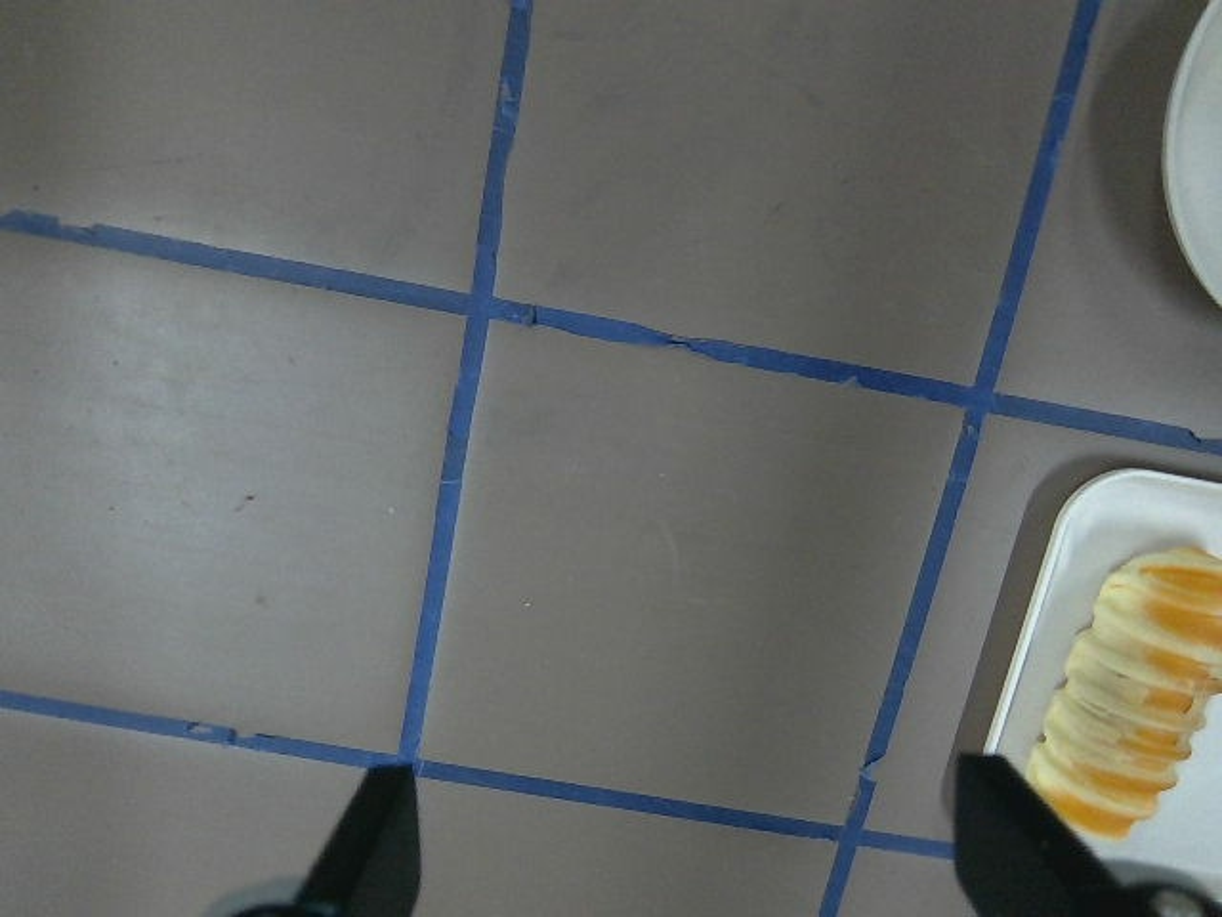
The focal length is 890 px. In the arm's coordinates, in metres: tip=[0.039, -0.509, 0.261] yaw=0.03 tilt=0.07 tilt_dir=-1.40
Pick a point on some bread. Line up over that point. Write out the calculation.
Bread: at (1142, 669)
Where the gripper would land: (635, 480)
Gap right in the image ≈ 0.230 m
Gap up in the image ≈ -0.088 m
Image right, in the arm's axes = (cos(yaw), sin(yaw)) = (cos(0.03), sin(0.03)) = (1.000, 0.030)
Image up, in the arm's axes = (-sin(yaw), cos(yaw)) = (-0.030, 1.000)
Move = gap right · image right + gap up · image up = 0.230 · (1.000, 0.030) + (-0.088) · (-0.030, 1.000) = (0.233, -0.081) m
Goal = tip + move = (0.039, -0.509) + (0.233, -0.081) = (0.272, -0.590) m
Length of the move = √(0.233² + (-0.081)²) = 0.247 m
Lined up to begin with (within 0.02 m)? 0.247 ≥ 0.02, so no
